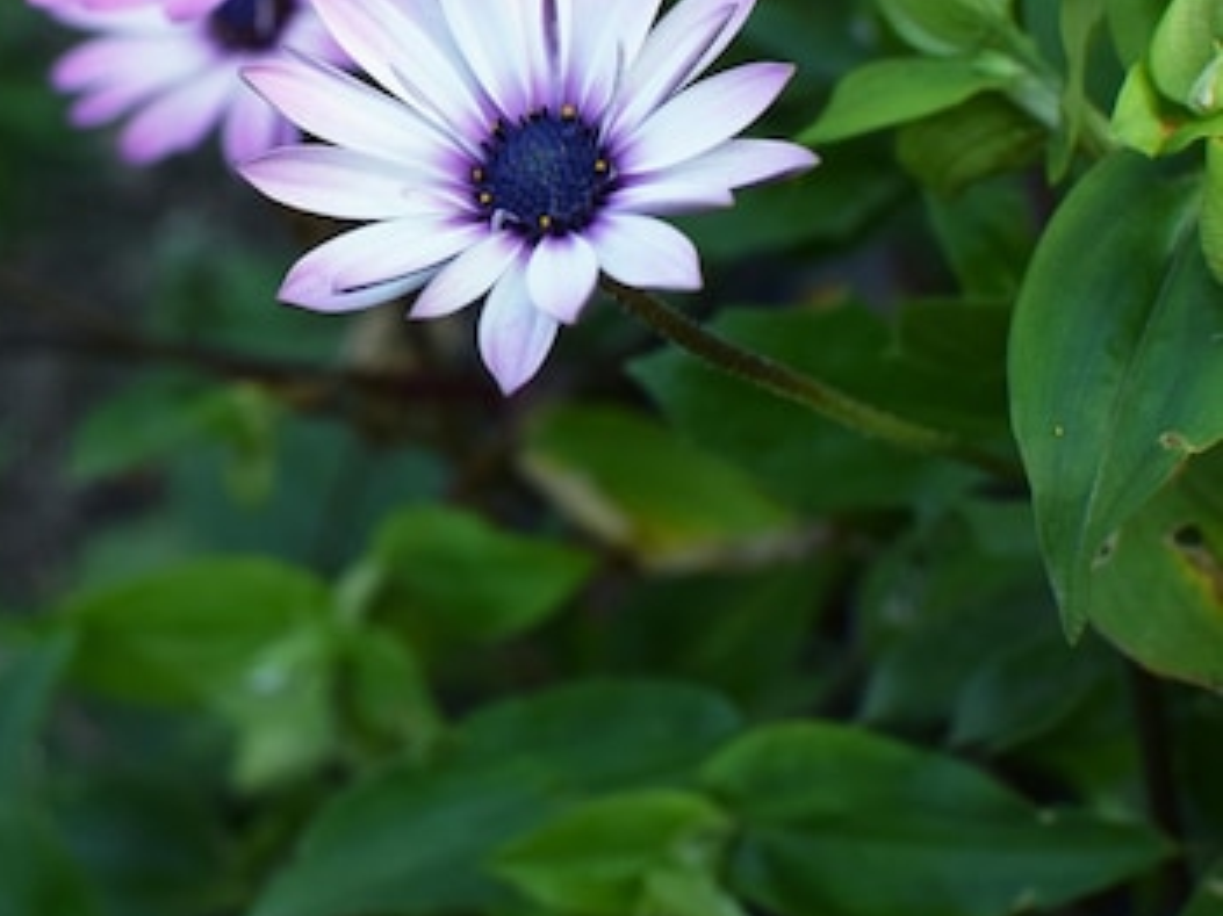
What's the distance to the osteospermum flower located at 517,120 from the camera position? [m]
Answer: About 0.428 meters
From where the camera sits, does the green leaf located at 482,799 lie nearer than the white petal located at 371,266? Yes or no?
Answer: No
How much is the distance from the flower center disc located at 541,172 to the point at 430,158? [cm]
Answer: About 1.3 centimeters
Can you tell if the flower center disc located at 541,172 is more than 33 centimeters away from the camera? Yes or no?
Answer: Yes
